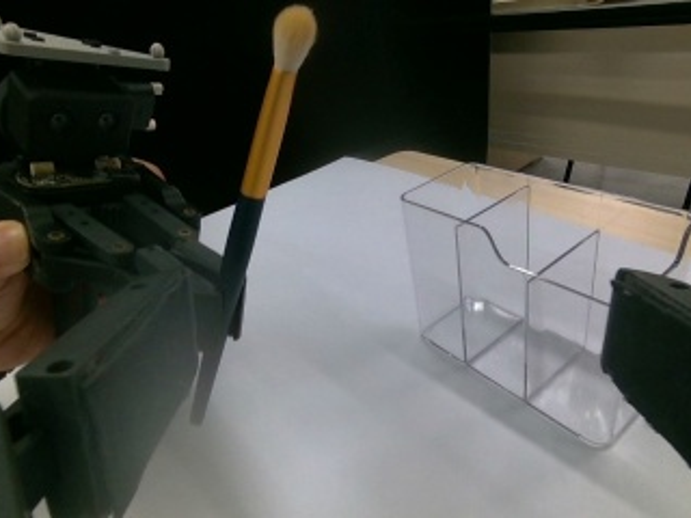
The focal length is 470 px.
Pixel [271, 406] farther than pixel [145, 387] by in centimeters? 20.5 centimetres
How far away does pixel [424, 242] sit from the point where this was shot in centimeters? 25.8 centimetres
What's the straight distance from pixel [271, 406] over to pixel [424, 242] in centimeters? 13.3 centimetres
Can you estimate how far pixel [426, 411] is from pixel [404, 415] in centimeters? 1.2 centimetres
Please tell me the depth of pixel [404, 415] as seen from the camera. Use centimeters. 25.6 centimetres
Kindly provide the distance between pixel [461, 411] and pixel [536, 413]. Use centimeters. 3.8 centimetres
